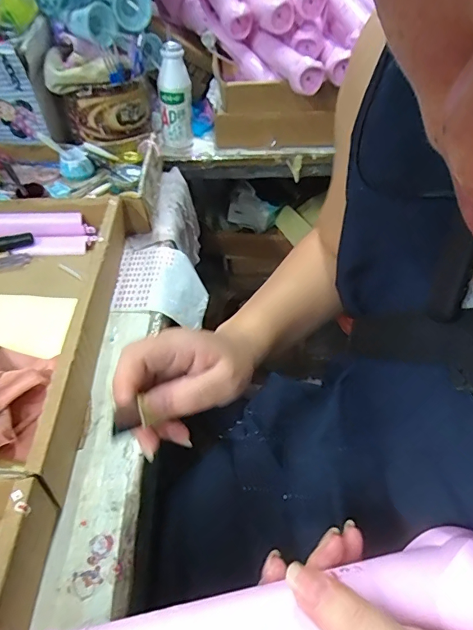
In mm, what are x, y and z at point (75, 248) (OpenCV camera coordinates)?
(-190, -79, 519)

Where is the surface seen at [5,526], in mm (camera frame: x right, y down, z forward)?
(-131, 121, 249)

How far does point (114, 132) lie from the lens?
66.2 cm

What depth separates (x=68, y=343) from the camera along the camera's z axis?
1.151ft

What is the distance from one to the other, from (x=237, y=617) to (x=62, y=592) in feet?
0.46

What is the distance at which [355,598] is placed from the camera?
7.38 inches

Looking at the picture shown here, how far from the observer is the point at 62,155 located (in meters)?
0.63

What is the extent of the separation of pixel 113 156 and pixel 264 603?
24.58 inches

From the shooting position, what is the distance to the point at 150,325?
441 mm

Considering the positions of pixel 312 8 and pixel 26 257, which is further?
pixel 312 8

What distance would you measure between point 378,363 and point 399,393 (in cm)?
2.9

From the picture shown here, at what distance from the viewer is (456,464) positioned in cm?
22.7

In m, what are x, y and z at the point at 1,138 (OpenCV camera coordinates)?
(-0.346, -0.260, 0.645)

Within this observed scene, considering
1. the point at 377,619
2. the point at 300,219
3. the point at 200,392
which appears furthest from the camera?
the point at 300,219

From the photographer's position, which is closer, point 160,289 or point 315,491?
point 315,491

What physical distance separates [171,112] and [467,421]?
25.05 inches

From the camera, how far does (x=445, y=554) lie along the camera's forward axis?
0.22 m

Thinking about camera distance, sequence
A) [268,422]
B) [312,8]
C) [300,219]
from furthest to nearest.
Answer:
1. [300,219]
2. [312,8]
3. [268,422]

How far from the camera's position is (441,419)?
232mm

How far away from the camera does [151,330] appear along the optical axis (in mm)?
440

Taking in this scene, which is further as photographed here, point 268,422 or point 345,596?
point 268,422

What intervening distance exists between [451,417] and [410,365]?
0.04 metres

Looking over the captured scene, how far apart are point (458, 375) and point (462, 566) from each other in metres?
0.09
